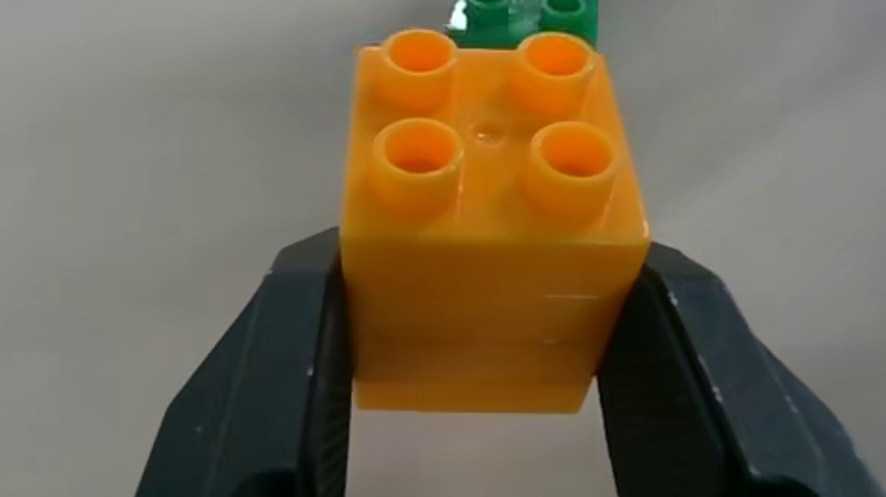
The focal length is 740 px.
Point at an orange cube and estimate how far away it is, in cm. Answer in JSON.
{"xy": [496, 236], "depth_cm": 7.5}
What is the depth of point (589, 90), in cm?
9.0
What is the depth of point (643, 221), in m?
0.077
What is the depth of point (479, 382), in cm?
9.1
